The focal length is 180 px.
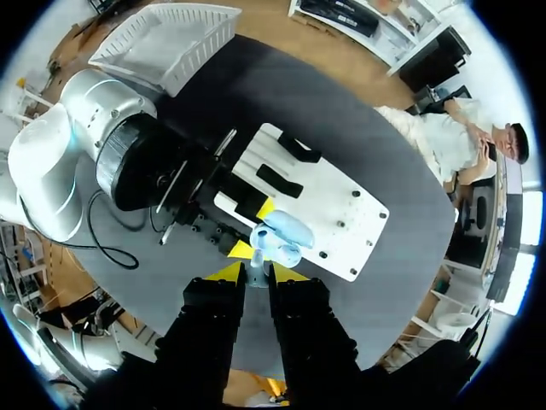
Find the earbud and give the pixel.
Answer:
[255,271]

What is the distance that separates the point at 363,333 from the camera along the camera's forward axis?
1.009ft

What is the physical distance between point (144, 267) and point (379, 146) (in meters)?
0.524

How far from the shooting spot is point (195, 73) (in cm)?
28.0

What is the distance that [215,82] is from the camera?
11.15 inches

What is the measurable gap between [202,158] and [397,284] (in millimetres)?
479

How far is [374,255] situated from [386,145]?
0.769 feet

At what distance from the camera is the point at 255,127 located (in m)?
0.289

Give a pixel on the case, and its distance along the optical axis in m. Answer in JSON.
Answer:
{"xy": [281, 235], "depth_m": 0.149}

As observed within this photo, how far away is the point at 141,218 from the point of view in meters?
0.270

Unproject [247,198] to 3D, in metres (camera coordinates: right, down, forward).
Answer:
(-0.013, -0.001, 0.157)

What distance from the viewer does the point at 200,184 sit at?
0.524 ft

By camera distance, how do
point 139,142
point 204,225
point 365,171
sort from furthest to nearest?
point 365,171 → point 204,225 → point 139,142

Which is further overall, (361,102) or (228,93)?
(361,102)

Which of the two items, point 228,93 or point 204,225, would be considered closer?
point 204,225

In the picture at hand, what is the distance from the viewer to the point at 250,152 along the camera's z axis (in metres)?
0.280

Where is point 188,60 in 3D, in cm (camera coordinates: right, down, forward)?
(-13.1, -24.6, 22.9)

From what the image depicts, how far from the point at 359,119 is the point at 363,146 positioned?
6.1cm

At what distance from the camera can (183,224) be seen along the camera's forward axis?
15.5cm
